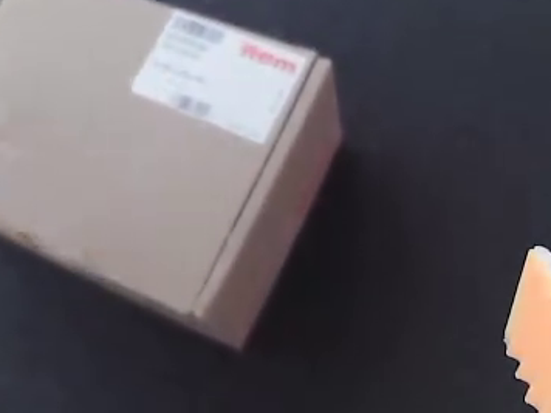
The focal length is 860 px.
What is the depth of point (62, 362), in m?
0.435
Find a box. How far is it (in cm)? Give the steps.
Position in the image: (141, 149)
Edges: (65, 268), (189, 13)
Size in the image = √((189 - 65)² + (268 - 13)²) = 284 px
Physical size ≈ 13.0 cm
Depth = focal length · physical size / size in the image = 860 · 13.0 / 284 = 39.4 cm
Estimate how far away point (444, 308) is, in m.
0.404
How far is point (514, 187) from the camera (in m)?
0.421
